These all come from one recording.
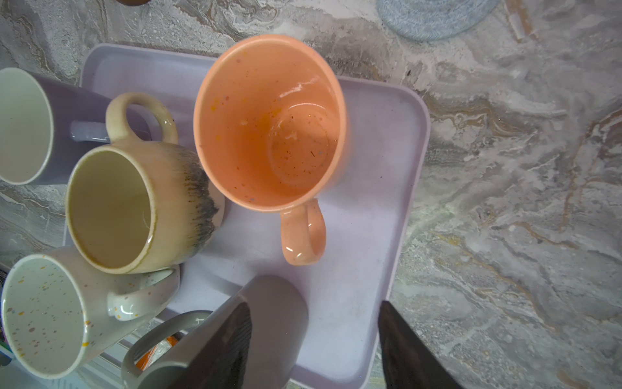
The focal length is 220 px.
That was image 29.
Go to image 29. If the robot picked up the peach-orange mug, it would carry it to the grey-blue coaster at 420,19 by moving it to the right in the frame.
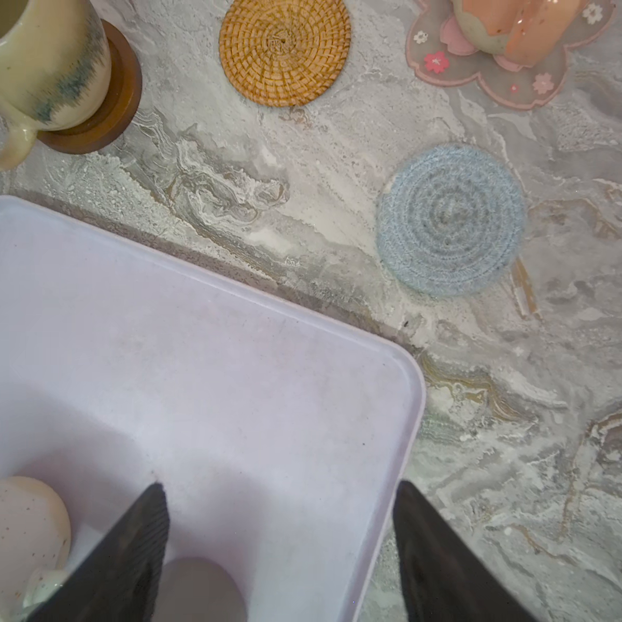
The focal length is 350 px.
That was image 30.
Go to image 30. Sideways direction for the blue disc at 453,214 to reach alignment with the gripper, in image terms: left.
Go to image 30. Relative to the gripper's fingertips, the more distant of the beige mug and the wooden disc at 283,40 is the wooden disc.
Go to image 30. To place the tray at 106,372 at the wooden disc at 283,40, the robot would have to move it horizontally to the right in the image.
